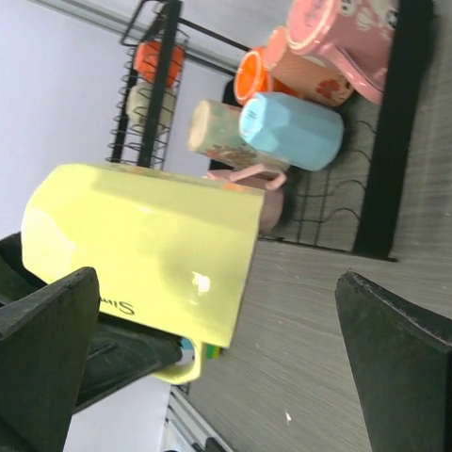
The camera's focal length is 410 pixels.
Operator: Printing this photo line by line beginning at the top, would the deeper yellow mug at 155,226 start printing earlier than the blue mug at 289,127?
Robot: no
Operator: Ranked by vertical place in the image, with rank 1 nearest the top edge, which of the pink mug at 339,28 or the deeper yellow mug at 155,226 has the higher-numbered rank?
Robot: the deeper yellow mug
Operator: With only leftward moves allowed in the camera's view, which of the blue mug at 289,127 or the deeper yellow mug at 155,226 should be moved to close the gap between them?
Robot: the blue mug
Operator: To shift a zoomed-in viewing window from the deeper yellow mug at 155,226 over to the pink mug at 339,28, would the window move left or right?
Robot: right
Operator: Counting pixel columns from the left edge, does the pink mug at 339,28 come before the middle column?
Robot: no
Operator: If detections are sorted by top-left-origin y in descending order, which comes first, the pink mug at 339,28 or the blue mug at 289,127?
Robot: the blue mug
